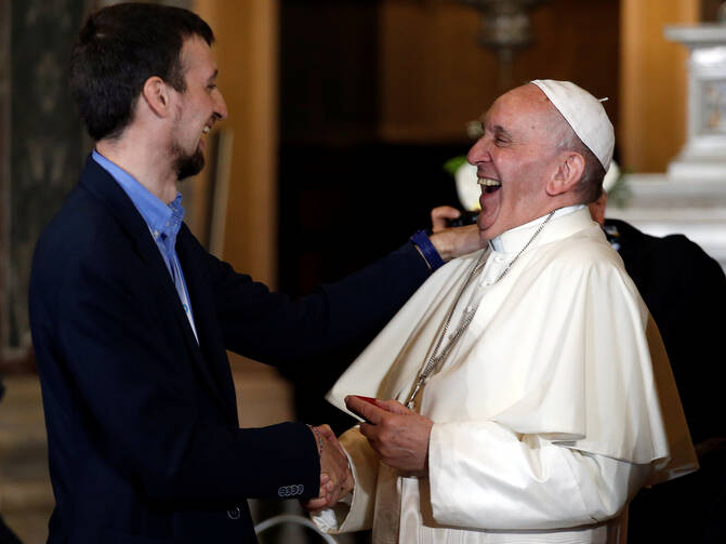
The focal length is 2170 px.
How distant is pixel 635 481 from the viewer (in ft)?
14.8

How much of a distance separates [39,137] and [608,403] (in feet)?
32.4

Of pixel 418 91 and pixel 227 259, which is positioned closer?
pixel 227 259

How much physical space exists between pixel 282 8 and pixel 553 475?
14.9 m

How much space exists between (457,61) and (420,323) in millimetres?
15225

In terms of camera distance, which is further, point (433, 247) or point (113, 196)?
point (433, 247)

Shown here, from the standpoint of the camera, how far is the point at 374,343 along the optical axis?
18.1 feet

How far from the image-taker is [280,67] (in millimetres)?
18811

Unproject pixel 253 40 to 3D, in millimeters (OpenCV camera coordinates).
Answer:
(-814, -1725, 16186)

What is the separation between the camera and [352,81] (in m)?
19.7

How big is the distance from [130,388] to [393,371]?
4.65 ft

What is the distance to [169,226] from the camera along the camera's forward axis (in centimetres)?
469

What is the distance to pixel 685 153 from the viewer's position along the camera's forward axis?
9.94 metres

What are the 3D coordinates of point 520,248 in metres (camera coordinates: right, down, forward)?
(0.36, -0.05, 5.00)

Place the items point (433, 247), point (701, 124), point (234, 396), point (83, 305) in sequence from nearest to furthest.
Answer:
point (83, 305) < point (234, 396) < point (433, 247) < point (701, 124)

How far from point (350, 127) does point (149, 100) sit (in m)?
15.3

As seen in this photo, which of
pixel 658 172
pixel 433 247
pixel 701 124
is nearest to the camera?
pixel 433 247

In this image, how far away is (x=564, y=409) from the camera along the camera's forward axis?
4.33 m

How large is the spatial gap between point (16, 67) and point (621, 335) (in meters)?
9.53

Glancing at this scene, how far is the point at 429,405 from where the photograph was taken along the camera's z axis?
4.82 metres

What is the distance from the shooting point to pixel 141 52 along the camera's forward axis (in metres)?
4.51

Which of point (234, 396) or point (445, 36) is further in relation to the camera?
point (445, 36)

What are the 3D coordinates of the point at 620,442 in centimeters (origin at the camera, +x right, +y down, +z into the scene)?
(51, 34, 432)
